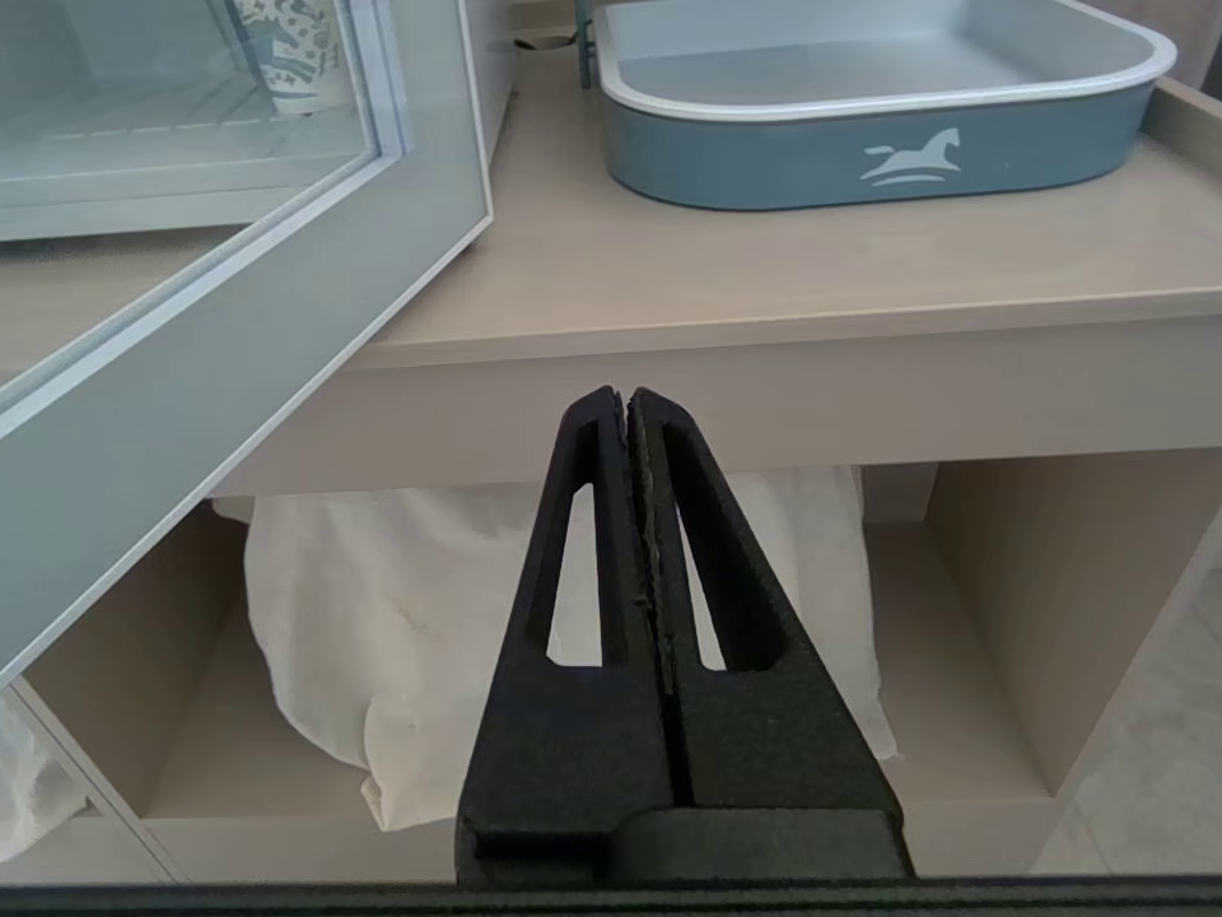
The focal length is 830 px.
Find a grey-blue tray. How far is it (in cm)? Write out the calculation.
Pixel: (872, 102)
Edges: (602, 105), (1148, 105)
Span in pixels = 1148 - 602 = 546 px
True span: about 31.4 cm
Distance = focal length * true span / span in pixels = 830 * 31.4 / 546 = 47.7 cm
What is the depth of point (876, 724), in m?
0.74
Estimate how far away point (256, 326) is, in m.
0.32
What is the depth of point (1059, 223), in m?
0.45
